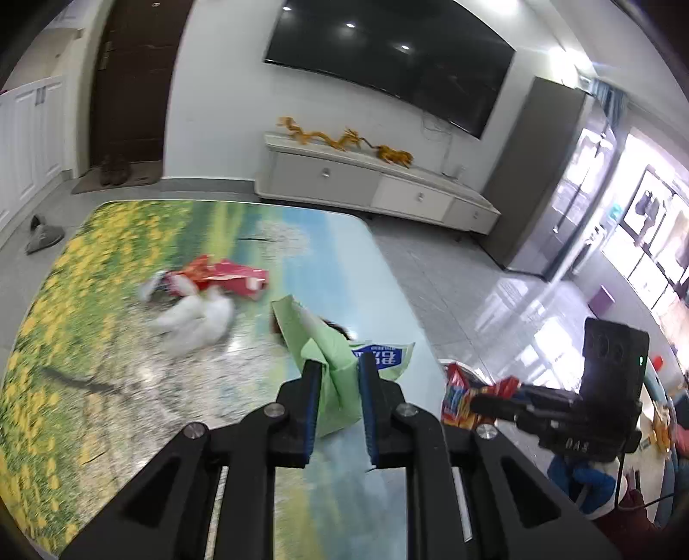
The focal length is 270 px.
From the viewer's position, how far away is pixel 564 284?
100.80 inches

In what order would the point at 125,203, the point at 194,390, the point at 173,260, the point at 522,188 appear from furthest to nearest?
1. the point at 522,188
2. the point at 125,203
3. the point at 173,260
4. the point at 194,390

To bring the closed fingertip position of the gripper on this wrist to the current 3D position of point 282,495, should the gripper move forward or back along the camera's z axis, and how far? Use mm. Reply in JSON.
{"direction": "forward", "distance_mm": 37}

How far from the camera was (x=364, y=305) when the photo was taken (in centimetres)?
37.0

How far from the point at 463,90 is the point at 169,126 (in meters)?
1.839

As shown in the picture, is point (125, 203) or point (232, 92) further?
point (232, 92)

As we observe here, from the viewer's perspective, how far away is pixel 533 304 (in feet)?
5.535

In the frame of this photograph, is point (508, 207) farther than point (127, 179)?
Yes

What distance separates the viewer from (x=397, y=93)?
48.05 inches

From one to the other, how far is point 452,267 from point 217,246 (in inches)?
60.62

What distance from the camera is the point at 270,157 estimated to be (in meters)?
1.120

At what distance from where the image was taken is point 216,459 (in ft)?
0.201

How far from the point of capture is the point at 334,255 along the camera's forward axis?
0.437 m

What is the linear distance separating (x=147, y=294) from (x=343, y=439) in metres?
0.261

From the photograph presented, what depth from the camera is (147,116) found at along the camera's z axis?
1.276 metres

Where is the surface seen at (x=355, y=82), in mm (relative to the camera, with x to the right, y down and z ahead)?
(77, -1146, 1122)

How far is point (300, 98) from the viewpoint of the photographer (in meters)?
1.172

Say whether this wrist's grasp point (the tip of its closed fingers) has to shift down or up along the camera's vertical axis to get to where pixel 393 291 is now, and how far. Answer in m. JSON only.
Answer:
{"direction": "up", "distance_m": 0.033}

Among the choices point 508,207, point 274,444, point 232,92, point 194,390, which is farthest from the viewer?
point 508,207

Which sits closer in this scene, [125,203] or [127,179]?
[125,203]

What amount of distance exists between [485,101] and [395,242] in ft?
4.214

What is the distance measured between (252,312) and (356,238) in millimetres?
271

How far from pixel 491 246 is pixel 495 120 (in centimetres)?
107.6

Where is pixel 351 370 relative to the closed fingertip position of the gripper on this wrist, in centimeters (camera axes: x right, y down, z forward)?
(0.5, 0.0, -1.8)

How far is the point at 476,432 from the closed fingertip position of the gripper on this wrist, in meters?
0.079

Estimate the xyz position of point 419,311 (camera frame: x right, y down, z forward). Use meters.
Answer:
(0.354, 0.095, 1.159)

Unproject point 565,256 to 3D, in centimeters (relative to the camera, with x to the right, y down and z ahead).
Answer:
(231.2, -34.6, 197.5)
